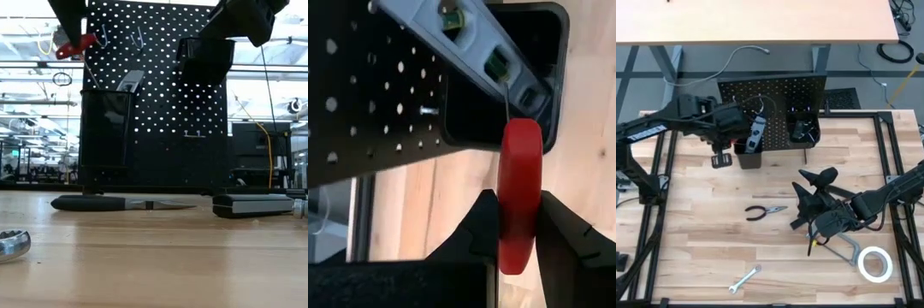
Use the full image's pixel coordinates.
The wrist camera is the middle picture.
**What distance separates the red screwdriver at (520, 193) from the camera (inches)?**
3.4 in

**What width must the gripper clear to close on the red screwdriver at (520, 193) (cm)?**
1.3 cm

